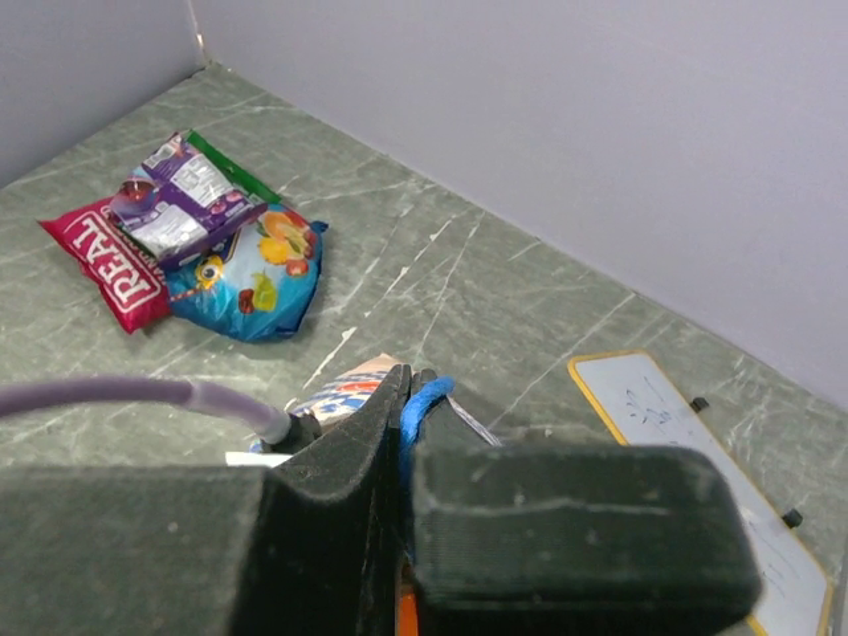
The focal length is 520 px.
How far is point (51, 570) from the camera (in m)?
0.034
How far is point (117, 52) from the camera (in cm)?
75.8
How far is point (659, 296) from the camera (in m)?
0.715
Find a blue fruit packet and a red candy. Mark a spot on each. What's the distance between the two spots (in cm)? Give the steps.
Blue fruit packet: at (248, 290), depth ≈ 58.9 cm
Red candy: at (127, 277), depth ≈ 58.4 cm
Difference in the image plane ≈ 13.7 cm
Depth difference = 58.9 - 58.4 = 0.5 cm
Total distance = √(difference in the image plane² + depth difference²) = √(13.7² + 0.5²) = 13.7 cm
